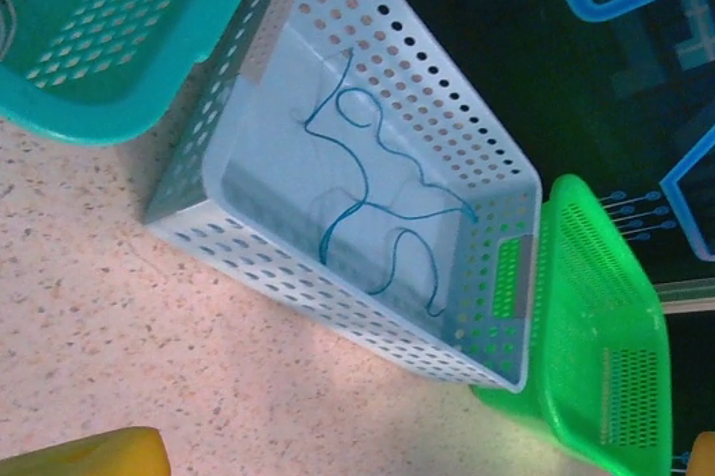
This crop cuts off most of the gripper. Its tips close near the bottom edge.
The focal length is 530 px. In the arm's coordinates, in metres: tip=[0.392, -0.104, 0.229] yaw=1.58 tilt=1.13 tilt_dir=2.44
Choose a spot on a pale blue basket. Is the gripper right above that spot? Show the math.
Pale blue basket: pixel (217, 201)
Spot straight below the gripper: (7, 431)
Error right in the image ≈ 0.032 m
Error up in the image ≈ 0.094 m
Image right, in the arm's axes = (cos(yaw), sin(yaw)) = (cos(1.58), sin(1.58)) = (-0.009, 1.000)
Image up, in the arm's axes = (-sin(yaw), cos(yaw)) = (-1.000, -0.009)
Move = error right × image right + error up × image up = 0.032 × (-0.009, 1.000) + 0.094 × (-1.000, -0.009) = (-0.094, 0.031) m
Goal = tip + move = (0.392, -0.104) + (-0.094, 0.031) = (0.298, -0.073) m
Distance to move = √((-0.094)² + 0.031²) = 0.099 m
Lined up (within 0.02 m)? 0.099 ≥ 0.02, so no
